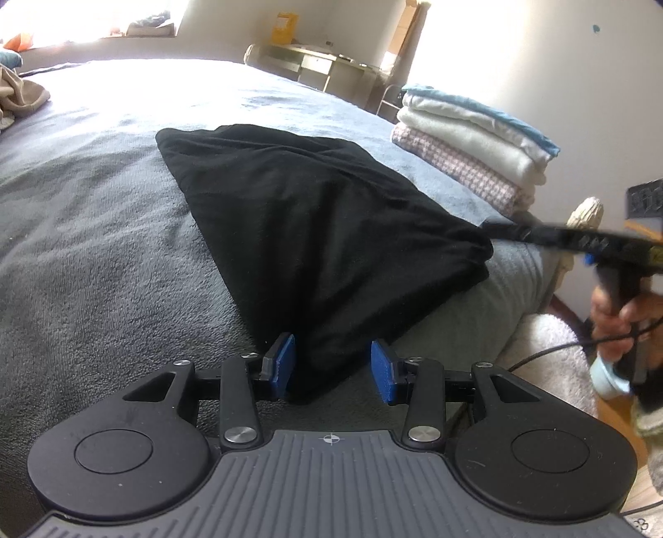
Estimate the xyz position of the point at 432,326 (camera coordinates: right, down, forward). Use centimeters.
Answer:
(7.0, 3.7, 20.8)

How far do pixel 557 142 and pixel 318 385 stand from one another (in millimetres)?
1776

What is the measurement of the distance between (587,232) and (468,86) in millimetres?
1792

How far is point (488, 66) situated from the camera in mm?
1332

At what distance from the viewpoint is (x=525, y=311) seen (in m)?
0.32

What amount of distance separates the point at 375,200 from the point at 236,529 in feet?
0.90

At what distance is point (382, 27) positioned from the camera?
167.3cm

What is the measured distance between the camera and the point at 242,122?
0.42 m

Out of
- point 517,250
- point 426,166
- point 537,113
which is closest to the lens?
point 517,250

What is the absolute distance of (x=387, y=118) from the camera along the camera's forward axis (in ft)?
5.79

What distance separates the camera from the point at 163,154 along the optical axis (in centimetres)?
24.5

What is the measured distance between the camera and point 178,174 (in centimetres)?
22.3

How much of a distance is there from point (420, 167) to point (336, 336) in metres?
0.41

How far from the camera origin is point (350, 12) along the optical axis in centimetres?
177.5

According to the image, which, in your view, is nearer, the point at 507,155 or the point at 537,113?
the point at 507,155

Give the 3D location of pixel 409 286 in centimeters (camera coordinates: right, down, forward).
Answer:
(5.1, 0.8, 20.5)

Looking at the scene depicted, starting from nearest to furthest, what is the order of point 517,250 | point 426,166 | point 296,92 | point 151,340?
point 151,340 → point 517,250 → point 426,166 → point 296,92

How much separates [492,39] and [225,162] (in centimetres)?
189.4

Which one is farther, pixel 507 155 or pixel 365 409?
pixel 507 155

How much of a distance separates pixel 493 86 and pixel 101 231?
190.5cm

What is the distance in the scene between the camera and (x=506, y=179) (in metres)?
0.46

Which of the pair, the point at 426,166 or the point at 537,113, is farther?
the point at 537,113

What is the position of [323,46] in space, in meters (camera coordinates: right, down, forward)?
(-0.075, -1.769, 1.956)
